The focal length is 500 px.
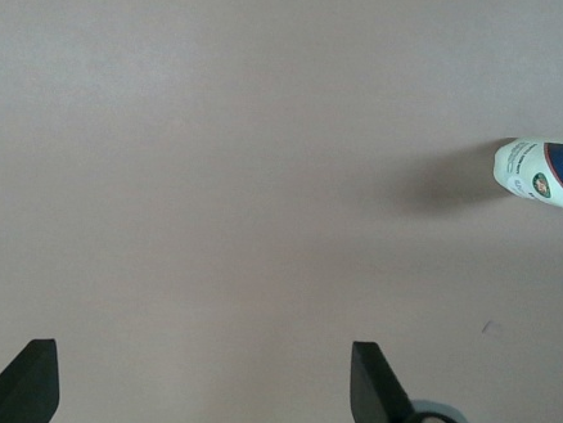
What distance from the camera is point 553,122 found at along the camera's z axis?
2.173ft

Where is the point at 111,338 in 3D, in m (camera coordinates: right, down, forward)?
(-0.237, 0.177, 0.683)

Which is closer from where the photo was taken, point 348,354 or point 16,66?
point 16,66

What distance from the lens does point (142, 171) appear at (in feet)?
2.104

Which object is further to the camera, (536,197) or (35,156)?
(35,156)

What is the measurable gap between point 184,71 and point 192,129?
7.4cm

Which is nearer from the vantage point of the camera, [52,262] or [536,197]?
[536,197]

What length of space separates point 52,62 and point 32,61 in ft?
0.084

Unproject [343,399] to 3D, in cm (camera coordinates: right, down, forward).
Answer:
(8.5, 26.1, 72.1)

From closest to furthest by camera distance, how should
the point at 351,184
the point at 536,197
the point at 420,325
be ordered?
the point at 536,197
the point at 351,184
the point at 420,325

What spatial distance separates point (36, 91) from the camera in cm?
61.2

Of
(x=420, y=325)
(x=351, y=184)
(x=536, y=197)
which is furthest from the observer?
(x=420, y=325)

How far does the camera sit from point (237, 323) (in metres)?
0.690

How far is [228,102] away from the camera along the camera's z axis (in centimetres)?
63.1

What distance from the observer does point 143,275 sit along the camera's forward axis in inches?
26.32

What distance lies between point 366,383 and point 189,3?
578 millimetres

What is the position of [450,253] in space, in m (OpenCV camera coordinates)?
(0.223, 0.055, 0.688)

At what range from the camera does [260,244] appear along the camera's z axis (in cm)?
67.0

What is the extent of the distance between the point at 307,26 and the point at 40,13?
13.43 inches

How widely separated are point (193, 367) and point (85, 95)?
39.7cm

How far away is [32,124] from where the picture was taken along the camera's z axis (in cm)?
62.0

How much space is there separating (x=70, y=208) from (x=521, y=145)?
22.53 inches

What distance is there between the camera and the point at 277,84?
24.84 inches
